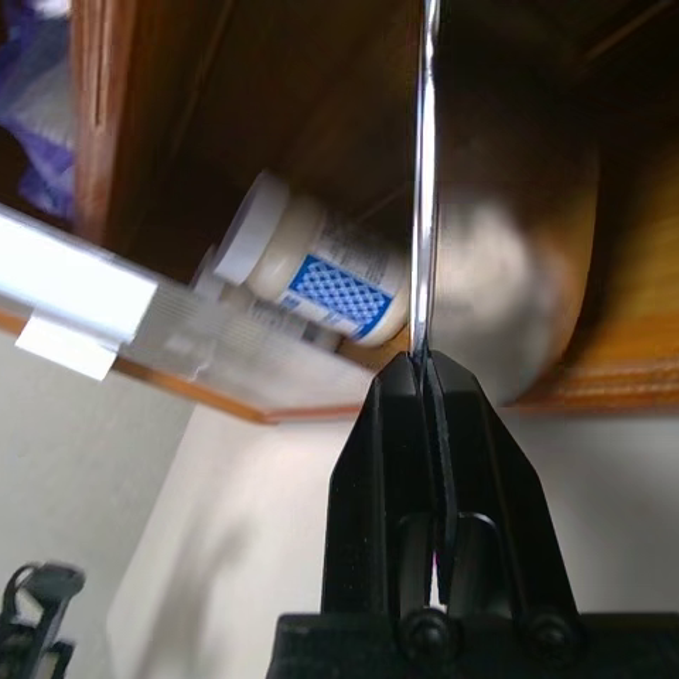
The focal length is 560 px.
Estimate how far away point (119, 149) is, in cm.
16.4
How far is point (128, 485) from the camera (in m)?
0.93
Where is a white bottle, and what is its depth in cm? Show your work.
Position in the image: (300, 258)
Edge pixels: (295, 313), (345, 223)
Size in pixels = √((345 − 295)² + (313 − 223)²) = 103 px
Actual size ≈ 5.4 cm
Distance from the camera = focal length × actual size / size in pixels = 560 × 5.4 / 103 = 29.4 cm
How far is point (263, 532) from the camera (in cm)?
40.1
